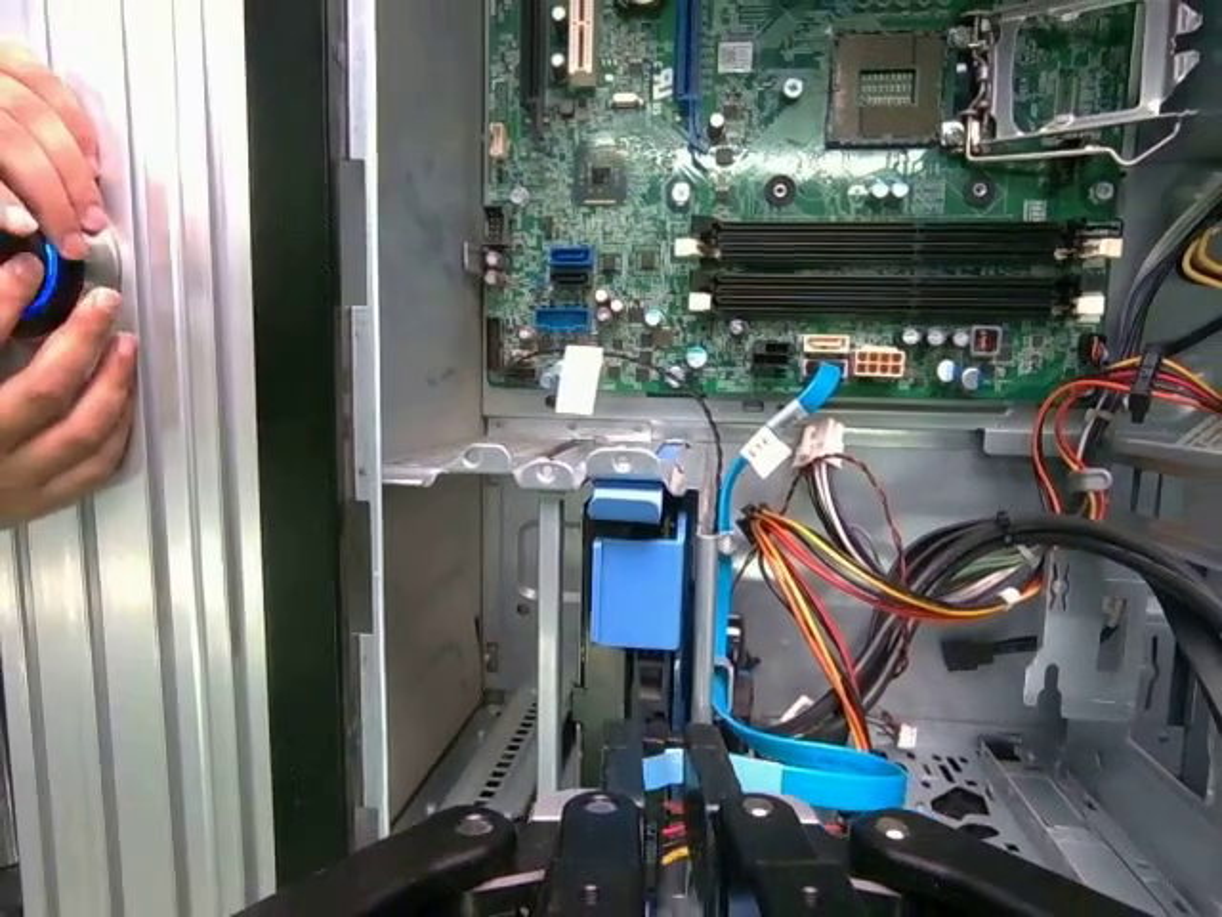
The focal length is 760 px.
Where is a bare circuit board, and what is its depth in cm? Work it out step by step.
Location: (732, 195)
Endpoints: (486, 196), (1116, 202)
Size in the image = sqrt((1116 - 486)^2 + (202 - 196)^2) = 630 px
Actual size ≈ 24.3 cm
Distance from the camera = focal length * actual size / size in the image = 760 * 24.3 / 630 = 29.3 cm
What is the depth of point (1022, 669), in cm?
31.9
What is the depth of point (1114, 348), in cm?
28.4
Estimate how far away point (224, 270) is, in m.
0.352
